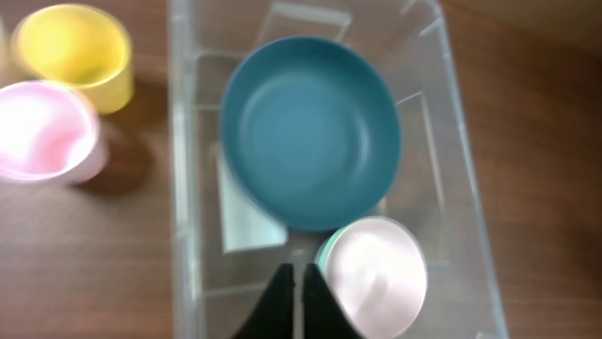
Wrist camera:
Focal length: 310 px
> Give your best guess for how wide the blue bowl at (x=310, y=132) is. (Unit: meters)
Looks like 0.193m.
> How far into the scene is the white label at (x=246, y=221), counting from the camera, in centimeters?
Its depth is about 34.6cm.
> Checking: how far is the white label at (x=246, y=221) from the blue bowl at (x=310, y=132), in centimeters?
~12.9cm
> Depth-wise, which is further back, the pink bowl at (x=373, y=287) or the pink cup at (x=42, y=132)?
The pink bowl, I'd say.
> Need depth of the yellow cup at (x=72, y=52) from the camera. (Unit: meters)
The camera is 0.283m from the yellow cup at (x=72, y=52).
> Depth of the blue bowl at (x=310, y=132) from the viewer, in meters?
0.367m.
